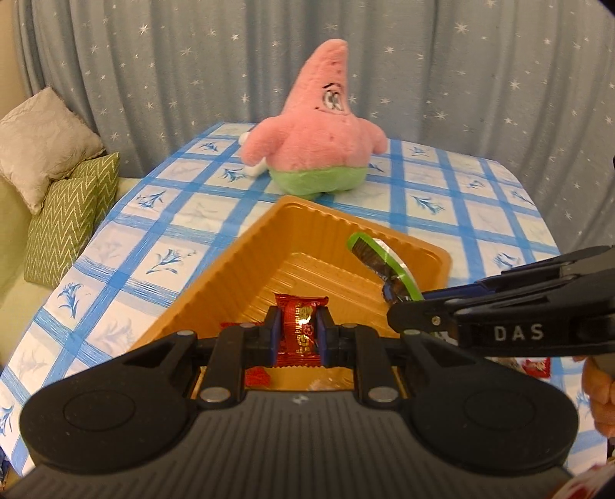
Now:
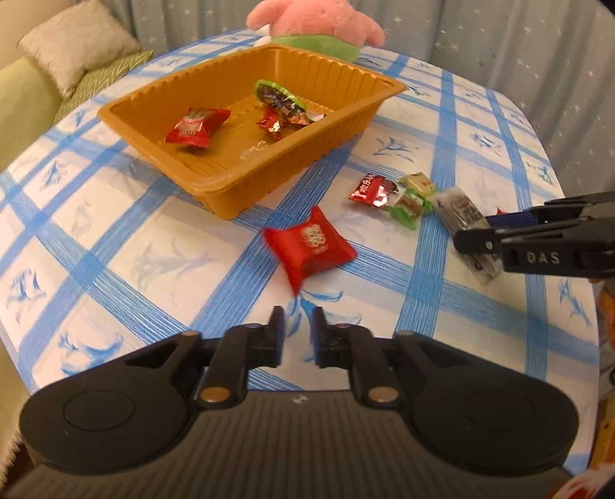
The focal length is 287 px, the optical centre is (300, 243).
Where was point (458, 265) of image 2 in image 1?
hidden
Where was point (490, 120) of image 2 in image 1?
[501, 219]
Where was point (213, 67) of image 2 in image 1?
[234, 260]
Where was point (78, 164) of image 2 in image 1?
hidden
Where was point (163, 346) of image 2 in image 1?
on the gripper
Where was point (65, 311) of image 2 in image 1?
out of view
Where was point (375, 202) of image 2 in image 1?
hidden
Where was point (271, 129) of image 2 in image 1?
hidden
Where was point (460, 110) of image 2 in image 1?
[475, 219]
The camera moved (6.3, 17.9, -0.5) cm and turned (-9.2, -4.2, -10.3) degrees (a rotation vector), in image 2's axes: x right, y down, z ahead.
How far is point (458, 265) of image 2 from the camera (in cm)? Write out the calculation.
In image 1: hidden, so can't triangulate
Depth ≈ 20.8 cm
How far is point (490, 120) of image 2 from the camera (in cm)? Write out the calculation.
In image 1: (501, 219)
Lens distortion: too large to triangulate
Depth ≈ 39.5 cm
